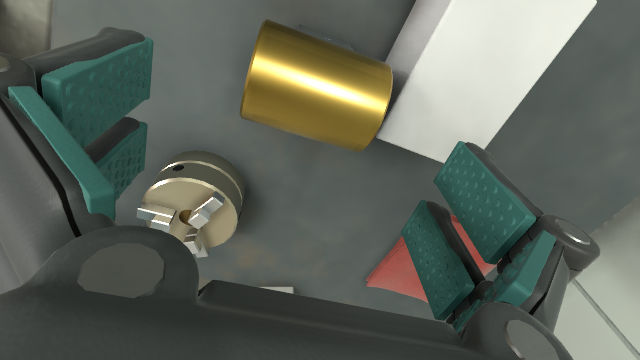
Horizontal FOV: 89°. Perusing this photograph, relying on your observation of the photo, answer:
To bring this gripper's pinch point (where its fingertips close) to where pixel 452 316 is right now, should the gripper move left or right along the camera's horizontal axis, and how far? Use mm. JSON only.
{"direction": "right", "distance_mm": 53}

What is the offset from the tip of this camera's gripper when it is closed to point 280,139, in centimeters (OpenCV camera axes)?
(-2.8, -2.6, 16.8)

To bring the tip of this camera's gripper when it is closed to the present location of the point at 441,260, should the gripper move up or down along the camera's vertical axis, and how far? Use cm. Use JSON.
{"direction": "down", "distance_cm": 4.0}

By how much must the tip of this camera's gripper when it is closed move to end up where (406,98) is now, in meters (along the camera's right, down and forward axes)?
(0.064, -0.043, 0.087)

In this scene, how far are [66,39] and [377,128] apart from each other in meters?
0.239

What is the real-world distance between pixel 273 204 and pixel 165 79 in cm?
15.0

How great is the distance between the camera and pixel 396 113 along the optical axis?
0.221 meters

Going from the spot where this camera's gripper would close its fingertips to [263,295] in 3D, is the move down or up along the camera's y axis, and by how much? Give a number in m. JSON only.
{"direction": "down", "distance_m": 0.026}

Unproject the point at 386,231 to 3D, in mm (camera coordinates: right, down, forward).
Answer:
(74, 57, 364)

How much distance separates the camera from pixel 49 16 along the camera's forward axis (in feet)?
3.061

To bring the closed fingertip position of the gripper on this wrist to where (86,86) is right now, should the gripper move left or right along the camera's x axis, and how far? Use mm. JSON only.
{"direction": "left", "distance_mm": 46}

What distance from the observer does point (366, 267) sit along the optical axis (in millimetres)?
395

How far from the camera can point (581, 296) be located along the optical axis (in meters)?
0.404

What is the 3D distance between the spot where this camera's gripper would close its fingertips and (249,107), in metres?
0.071

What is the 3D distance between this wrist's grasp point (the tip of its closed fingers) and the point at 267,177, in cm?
19.4

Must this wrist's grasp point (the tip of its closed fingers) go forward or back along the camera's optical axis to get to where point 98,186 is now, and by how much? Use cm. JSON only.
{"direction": "back", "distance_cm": 8.2}

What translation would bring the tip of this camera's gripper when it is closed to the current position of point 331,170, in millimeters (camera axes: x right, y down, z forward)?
(19, 1, 188)

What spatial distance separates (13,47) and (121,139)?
49.98 inches

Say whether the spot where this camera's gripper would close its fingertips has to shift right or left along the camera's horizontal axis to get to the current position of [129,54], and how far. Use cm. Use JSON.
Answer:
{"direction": "left", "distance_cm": 4.5}

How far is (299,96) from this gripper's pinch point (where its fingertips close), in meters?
0.062
